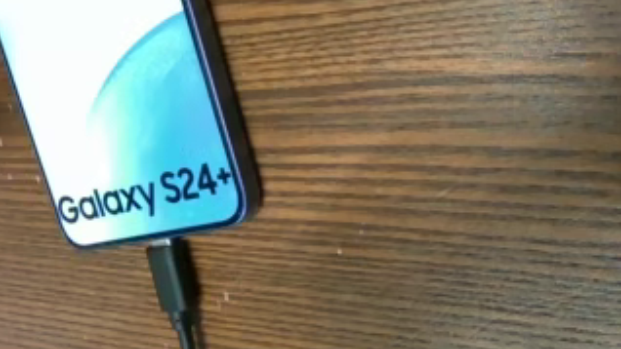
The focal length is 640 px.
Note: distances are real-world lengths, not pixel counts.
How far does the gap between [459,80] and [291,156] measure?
1.96 inches

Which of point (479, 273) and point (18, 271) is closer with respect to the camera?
point (479, 273)

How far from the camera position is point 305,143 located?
6.56 inches

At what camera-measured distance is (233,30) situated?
0.554 ft

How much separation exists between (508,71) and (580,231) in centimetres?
4.0

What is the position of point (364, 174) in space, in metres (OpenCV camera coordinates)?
(0.014, 0.000, 0.161)

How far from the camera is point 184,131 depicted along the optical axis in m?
0.173

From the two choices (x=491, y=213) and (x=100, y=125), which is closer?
(x=491, y=213)

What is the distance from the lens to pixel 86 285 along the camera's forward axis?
219 millimetres

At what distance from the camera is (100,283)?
21.6 cm

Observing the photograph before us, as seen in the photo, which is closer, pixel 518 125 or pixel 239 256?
pixel 518 125

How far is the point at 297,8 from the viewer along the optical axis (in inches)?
6.25

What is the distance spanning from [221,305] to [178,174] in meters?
0.044

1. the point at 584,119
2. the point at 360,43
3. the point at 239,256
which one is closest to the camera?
the point at 584,119

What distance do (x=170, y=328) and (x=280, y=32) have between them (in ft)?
0.337

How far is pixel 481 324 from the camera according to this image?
156mm

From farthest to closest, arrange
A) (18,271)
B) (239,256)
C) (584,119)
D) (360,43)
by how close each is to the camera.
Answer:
(18,271) → (239,256) → (360,43) → (584,119)

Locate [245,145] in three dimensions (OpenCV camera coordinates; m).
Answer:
(-0.017, -0.008, 0.172)

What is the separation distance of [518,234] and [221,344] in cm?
9.9

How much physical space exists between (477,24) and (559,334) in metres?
0.076

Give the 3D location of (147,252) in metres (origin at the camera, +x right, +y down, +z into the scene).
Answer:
(-0.048, 0.023, 0.193)

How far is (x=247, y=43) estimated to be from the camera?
0.168m

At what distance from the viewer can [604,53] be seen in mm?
128
